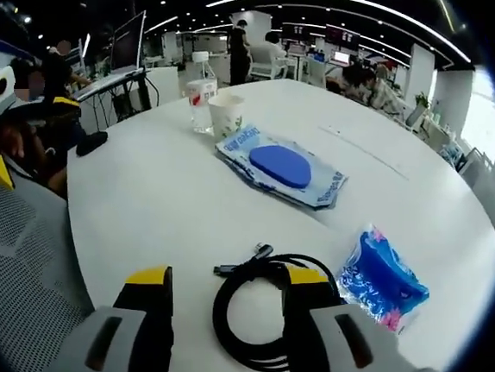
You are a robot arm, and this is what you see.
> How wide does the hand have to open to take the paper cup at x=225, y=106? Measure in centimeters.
5.7
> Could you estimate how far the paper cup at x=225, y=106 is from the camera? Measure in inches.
11.7
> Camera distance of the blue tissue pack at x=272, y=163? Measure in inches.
11.1
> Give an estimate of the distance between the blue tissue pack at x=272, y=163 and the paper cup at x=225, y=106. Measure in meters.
0.129
